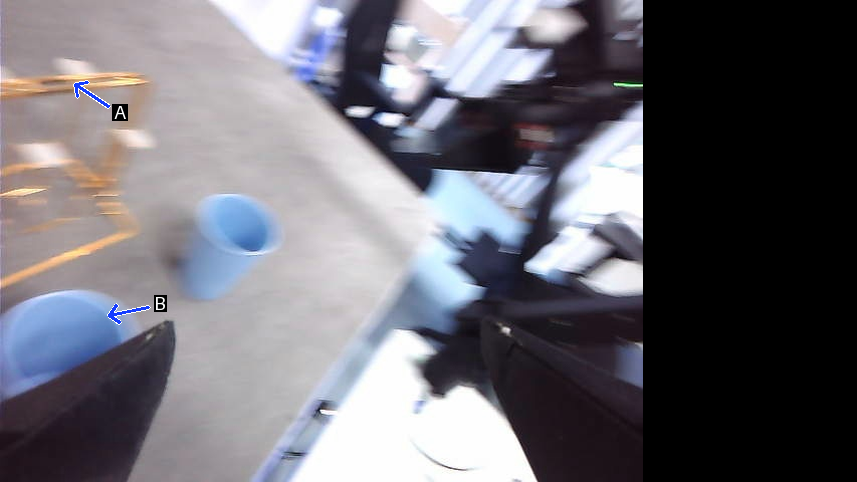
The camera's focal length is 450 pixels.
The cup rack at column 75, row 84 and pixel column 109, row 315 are 19.4cm apart.
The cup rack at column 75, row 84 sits 37.9cm from the camera.
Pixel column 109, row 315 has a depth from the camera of 34.8cm.
